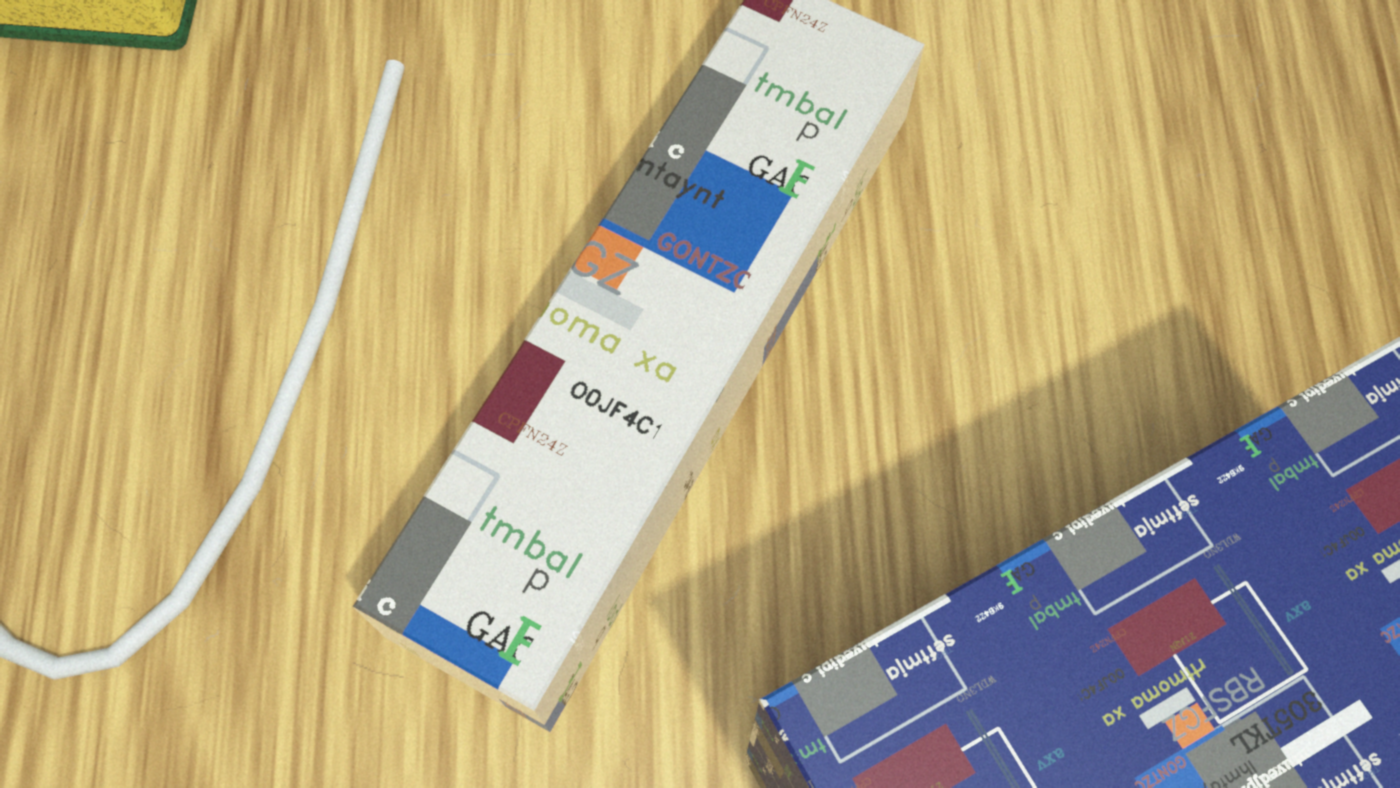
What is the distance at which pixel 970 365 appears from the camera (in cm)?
36.4

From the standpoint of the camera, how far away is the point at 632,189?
1.121 feet

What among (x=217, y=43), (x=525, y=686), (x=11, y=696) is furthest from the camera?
(x=217, y=43)

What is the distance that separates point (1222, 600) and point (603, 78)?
0.724 ft

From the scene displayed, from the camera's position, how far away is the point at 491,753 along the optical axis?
331mm

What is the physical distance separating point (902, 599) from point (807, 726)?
0.10m

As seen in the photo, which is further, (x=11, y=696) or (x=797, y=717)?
(x=11, y=696)

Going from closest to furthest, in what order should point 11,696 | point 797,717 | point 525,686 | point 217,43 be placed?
1. point 797,717
2. point 525,686
3. point 11,696
4. point 217,43

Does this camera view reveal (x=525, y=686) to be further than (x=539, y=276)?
No

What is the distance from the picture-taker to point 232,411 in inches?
14.18

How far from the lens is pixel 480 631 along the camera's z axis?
1.000 ft

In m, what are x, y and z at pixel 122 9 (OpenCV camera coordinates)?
(-0.151, -0.101, 0.379)

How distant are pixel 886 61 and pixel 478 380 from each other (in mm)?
128

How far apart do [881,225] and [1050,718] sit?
6.57 inches

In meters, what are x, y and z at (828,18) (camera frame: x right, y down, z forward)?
(0.032, -0.093, 0.358)

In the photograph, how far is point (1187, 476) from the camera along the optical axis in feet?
0.85

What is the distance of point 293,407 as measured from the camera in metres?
0.36

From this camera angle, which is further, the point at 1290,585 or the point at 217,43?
the point at 217,43

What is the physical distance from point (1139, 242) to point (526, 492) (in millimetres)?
174

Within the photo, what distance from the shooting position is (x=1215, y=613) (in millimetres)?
250

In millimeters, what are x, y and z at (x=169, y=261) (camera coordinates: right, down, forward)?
(-137, -34, 375)

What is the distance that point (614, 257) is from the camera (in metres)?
0.34

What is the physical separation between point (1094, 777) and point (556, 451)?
0.442 ft
